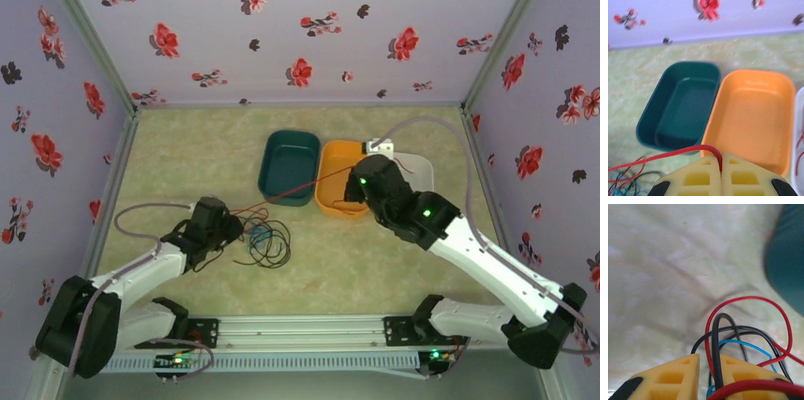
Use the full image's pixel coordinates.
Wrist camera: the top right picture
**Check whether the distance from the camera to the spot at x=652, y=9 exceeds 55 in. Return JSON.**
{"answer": false}

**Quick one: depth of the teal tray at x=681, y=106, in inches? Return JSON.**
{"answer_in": 18.1}

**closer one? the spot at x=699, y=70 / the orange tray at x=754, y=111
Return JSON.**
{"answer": "orange tray at x=754, y=111"}

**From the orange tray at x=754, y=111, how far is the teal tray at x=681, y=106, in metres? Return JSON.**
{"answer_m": 0.197}

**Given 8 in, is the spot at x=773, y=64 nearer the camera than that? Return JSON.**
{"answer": false}

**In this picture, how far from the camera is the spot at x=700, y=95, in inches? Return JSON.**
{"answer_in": 18.3}

